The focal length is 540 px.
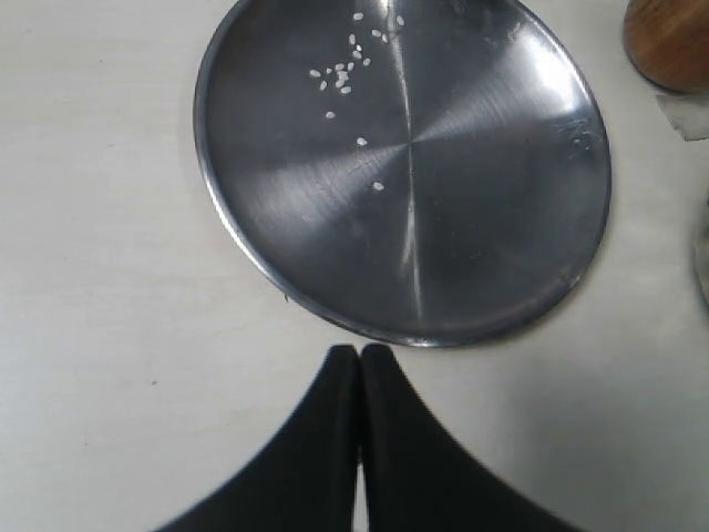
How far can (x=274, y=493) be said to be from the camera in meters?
0.065

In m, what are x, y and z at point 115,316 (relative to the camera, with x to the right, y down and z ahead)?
(-0.092, 0.029, 0.213)

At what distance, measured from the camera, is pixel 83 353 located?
8.13 inches

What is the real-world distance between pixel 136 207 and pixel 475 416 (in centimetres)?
16.8

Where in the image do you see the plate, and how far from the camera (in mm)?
(475,222), 259 mm

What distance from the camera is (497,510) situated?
0.201 ft

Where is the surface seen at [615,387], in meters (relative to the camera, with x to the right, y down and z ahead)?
(0.121, 0.067, 0.254)

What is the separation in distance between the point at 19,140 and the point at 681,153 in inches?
12.97

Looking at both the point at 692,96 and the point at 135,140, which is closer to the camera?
the point at 135,140

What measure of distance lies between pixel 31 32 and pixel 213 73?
0.262ft

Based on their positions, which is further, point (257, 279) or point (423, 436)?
point (257, 279)

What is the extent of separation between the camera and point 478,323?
0.790 ft

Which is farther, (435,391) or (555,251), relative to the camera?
(555,251)

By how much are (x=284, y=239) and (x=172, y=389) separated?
0.073 meters

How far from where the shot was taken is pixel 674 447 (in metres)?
0.252

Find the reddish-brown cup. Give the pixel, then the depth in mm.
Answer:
[671,43], 283 mm

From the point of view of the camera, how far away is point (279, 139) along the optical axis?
0.811ft

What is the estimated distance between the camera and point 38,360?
0.664 ft

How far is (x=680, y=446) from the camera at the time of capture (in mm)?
253
